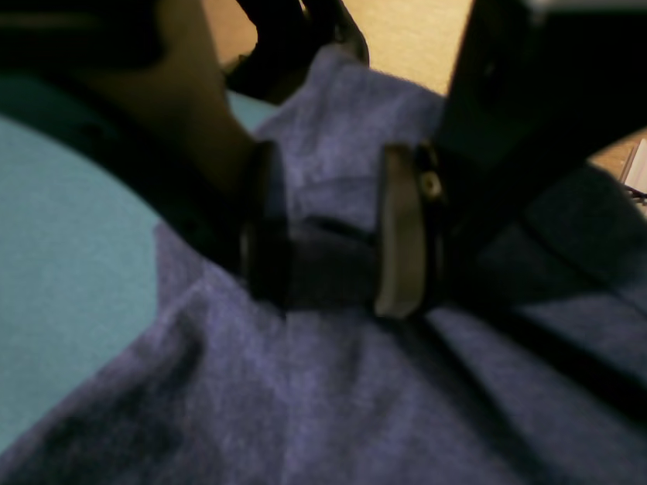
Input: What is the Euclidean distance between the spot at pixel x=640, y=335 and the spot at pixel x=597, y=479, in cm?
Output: I get 4.6 cm.
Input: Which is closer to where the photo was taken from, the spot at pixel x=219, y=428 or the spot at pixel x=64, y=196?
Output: Closer: the spot at pixel x=219, y=428
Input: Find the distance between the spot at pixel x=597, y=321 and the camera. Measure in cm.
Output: 12.8 cm or so.
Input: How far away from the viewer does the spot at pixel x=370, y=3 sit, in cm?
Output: It's about 102.8 cm away.
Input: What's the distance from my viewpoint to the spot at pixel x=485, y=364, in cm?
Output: Roughly 11.6 cm.
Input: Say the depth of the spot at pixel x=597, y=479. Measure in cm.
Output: Roughly 10.3 cm.
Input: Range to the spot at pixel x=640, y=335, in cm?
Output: 12.3 cm, roughly.
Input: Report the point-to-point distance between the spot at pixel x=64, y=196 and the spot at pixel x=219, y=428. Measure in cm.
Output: Estimated: 13.2 cm.
